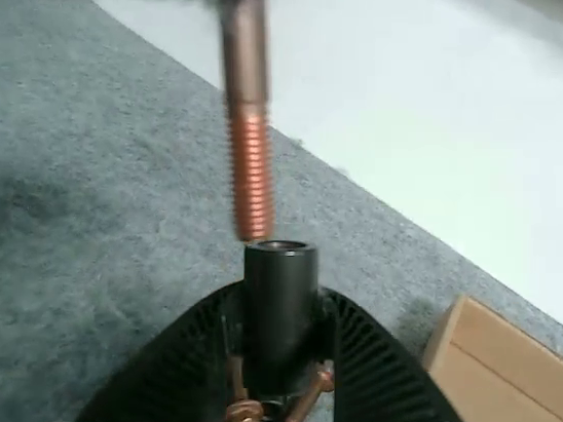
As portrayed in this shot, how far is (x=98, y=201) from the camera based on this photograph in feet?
1.015

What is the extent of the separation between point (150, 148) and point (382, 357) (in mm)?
329

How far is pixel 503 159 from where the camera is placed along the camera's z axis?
0.404 meters

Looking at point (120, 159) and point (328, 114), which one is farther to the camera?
point (328, 114)

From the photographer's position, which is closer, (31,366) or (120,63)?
(31,366)

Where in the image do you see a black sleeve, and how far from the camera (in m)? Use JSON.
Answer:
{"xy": [280, 280], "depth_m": 0.104}

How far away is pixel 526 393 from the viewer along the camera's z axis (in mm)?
315

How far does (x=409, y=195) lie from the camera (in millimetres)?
460

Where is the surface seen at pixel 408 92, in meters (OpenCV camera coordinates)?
(0.119, -0.110, 0.428)

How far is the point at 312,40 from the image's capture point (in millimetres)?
459

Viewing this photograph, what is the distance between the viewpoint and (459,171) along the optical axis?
427 millimetres

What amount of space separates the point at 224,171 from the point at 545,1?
28.8 centimetres

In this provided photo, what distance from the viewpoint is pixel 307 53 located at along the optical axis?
466 millimetres

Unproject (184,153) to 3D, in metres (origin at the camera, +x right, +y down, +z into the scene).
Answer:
(-0.083, -0.049, 0.399)

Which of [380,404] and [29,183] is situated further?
[29,183]

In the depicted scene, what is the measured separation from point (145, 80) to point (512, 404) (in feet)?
1.410

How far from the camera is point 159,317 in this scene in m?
0.255

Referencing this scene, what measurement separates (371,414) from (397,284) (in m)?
0.301
